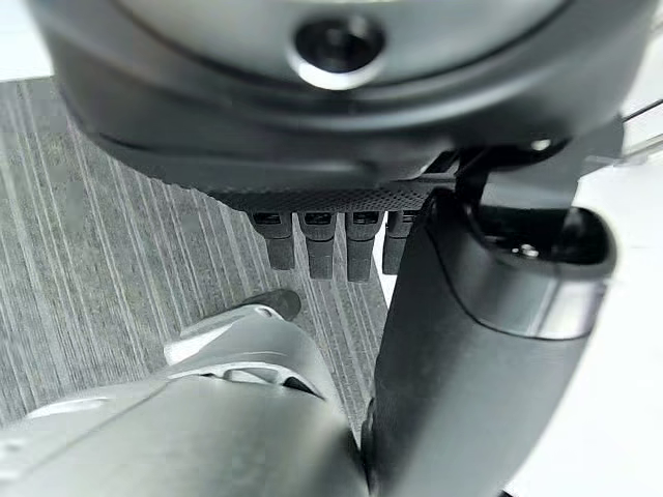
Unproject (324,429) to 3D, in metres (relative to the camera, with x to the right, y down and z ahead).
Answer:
(-0.006, 0.048, 0.090)

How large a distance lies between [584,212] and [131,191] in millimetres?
644

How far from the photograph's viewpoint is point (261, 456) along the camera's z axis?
0.227 feet

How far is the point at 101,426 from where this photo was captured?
73 mm

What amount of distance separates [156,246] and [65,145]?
0.23 meters

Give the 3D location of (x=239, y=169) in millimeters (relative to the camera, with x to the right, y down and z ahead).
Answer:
(-22, -19, 64)

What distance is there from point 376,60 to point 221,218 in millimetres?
557

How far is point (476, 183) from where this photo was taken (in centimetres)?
5.9

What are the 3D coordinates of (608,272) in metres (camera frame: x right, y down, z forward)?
(0.043, 0.002, 0.051)

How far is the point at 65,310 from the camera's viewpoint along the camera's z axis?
52.5 centimetres

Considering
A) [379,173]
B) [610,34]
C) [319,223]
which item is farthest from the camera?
[319,223]

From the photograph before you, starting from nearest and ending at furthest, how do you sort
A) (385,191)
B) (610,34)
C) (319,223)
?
(610,34) < (385,191) < (319,223)

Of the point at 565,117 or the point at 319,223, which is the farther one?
the point at 319,223

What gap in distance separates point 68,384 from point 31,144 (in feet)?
1.36

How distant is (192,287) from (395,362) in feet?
1.80

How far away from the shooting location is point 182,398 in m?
0.08

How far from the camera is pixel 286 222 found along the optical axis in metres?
0.14

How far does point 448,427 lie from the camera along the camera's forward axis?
0.07 m

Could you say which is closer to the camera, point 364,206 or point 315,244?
point 364,206

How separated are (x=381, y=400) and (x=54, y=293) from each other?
0.66 meters

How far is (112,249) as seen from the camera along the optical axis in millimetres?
533

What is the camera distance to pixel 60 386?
1.730 ft

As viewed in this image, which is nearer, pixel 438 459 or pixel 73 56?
pixel 73 56
